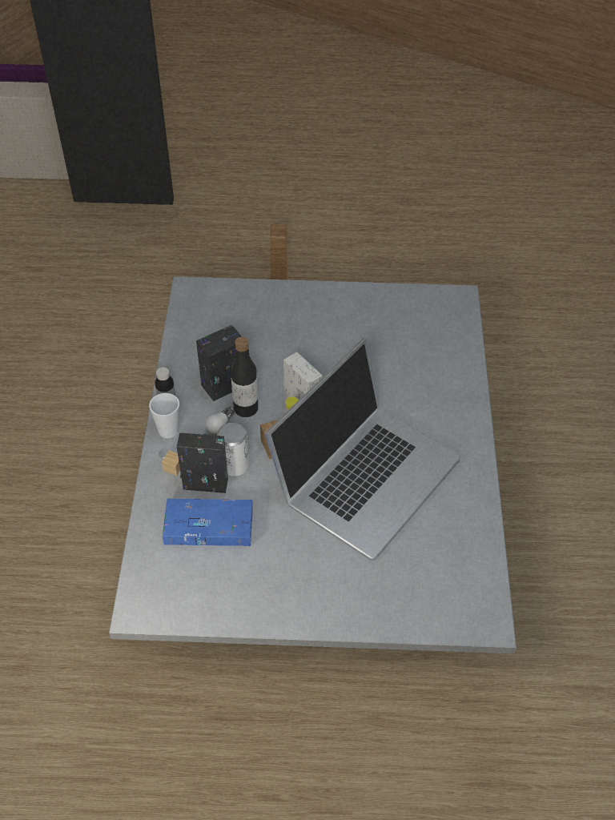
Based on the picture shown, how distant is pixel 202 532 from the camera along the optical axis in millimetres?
2127

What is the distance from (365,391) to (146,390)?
129.5 cm

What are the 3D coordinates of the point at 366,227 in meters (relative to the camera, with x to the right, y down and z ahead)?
(0.235, -0.728, 3.961)

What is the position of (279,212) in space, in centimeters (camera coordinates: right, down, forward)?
(-11.5, -80.0, 401.7)

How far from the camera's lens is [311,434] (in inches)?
86.29

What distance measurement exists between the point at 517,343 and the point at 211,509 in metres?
1.754

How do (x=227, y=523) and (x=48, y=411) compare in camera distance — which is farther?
(x=48, y=411)

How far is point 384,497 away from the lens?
2217 millimetres

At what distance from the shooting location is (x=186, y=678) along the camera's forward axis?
2735mm

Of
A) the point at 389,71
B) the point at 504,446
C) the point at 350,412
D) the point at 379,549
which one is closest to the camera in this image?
the point at 379,549

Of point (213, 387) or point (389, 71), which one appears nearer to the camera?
point (213, 387)

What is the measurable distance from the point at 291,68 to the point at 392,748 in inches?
129.00

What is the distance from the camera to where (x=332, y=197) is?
4082 mm

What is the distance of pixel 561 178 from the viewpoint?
4.174 meters

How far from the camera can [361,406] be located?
2.315 metres

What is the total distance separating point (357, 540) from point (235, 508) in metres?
0.277

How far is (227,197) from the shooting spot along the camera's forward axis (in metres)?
4.077
